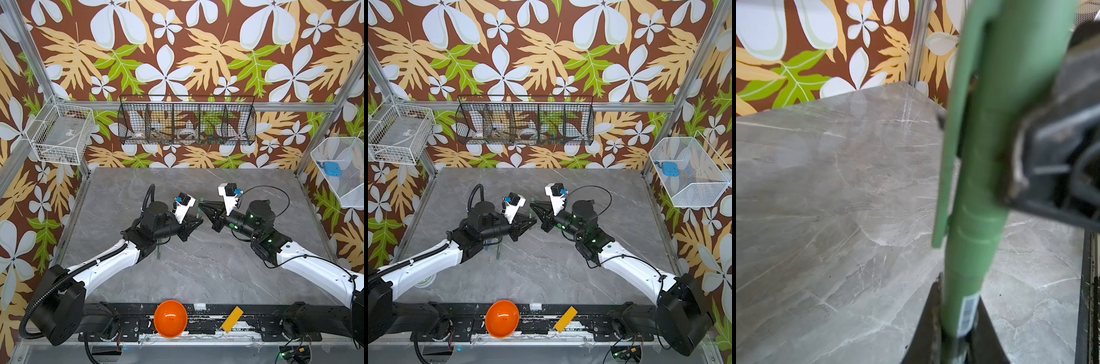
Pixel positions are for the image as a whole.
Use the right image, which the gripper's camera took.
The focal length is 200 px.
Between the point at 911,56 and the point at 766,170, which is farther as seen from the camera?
the point at 911,56

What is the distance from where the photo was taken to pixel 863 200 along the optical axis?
0.386m

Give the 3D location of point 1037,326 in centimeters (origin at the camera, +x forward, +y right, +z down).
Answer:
(29.4, 18.6, 21.1)

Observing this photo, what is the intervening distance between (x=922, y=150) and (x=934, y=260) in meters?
0.263

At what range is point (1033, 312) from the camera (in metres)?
0.306

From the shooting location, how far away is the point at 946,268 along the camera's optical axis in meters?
0.058

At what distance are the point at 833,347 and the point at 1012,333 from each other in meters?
0.235

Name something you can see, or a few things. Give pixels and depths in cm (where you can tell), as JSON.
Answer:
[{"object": "green pen", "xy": [961, 283], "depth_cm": 5.7}, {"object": "green cap", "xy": [980, 142]}]

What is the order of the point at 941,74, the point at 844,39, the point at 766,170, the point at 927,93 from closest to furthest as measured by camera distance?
the point at 766,170 < the point at 844,39 < the point at 941,74 < the point at 927,93

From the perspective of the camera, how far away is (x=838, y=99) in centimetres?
57.3

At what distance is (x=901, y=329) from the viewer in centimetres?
27.0

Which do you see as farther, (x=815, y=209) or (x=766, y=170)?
(x=766, y=170)

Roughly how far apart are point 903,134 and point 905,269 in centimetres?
32.4

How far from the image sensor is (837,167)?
42.3cm

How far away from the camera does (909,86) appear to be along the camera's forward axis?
2.360 ft

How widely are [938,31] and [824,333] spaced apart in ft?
2.429

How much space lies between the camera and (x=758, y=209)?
342mm

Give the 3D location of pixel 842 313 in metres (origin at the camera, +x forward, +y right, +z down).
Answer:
(0.273, -0.090, 0.151)
